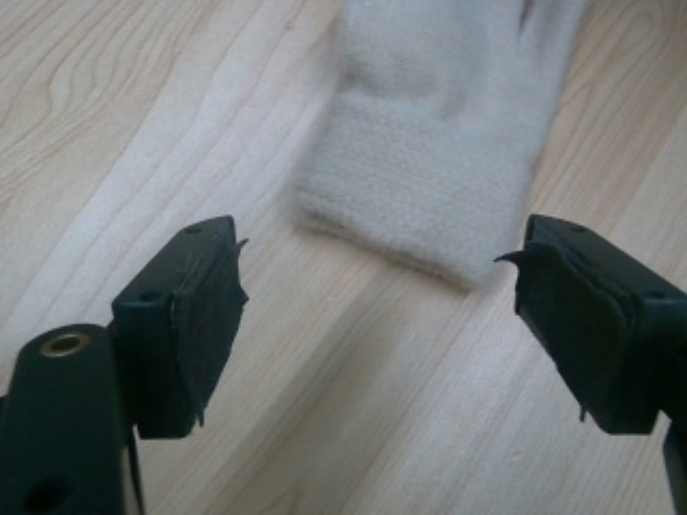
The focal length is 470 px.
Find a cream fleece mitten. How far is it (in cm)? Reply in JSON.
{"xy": [415, 174], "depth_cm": 15.6}
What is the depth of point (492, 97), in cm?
17.5
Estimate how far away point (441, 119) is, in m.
0.163
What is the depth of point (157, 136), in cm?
17.0
